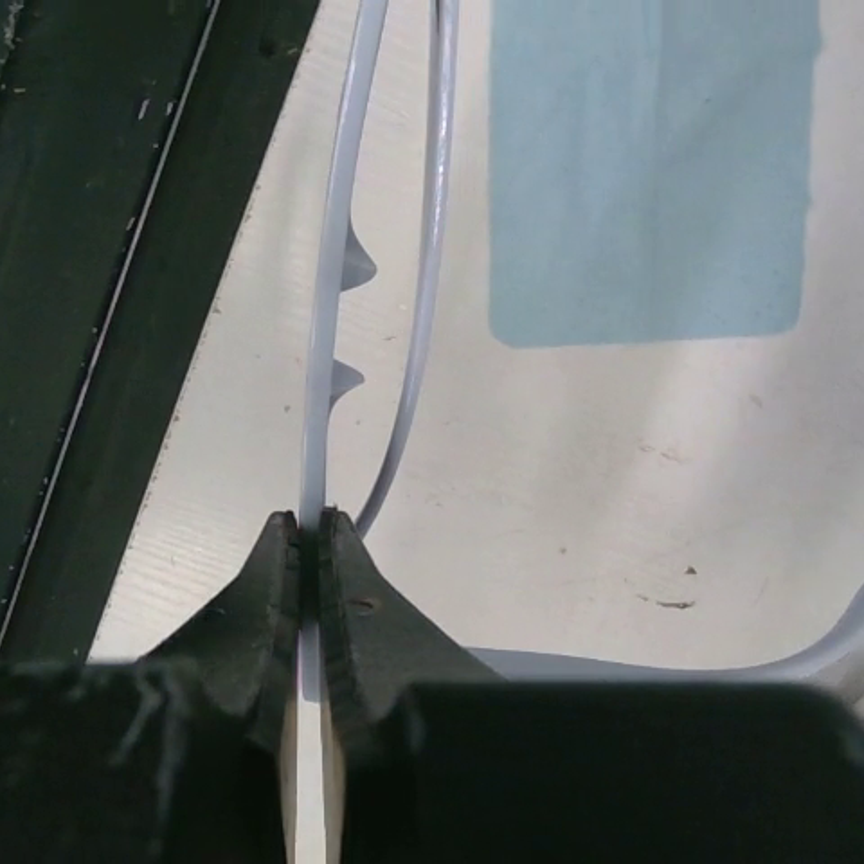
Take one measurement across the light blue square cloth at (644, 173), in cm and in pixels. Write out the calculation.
True size ≈ 13.3 cm
Opposite edges: (490, 173), (807, 173)
Size in the image = 807 − 490 = 317 px
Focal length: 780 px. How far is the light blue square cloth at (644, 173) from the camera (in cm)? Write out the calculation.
Depth = focal length × true size ÷ size in the image = 780 × 13.3 ÷ 317 = 32.7 cm
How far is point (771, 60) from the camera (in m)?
0.305
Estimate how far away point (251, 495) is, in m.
0.314
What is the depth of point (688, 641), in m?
0.344
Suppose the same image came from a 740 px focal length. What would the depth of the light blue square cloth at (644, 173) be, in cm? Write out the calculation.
Depth = focal length × true size ÷ size in the image = 740 × 13.3 ÷ 317 = 31.0 cm
